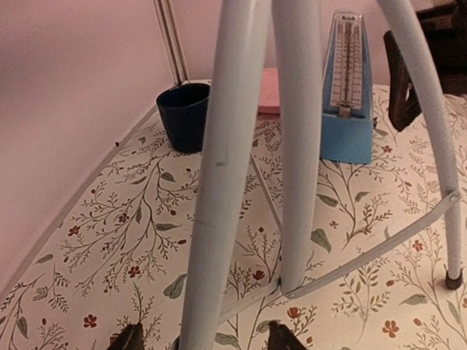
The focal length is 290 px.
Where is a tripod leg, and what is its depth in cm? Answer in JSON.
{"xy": [240, 46], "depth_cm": 6.4}
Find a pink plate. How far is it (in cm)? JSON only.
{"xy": [271, 79], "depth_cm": 58.8}
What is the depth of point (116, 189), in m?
0.420
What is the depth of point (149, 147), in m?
0.490
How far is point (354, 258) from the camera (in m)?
0.263
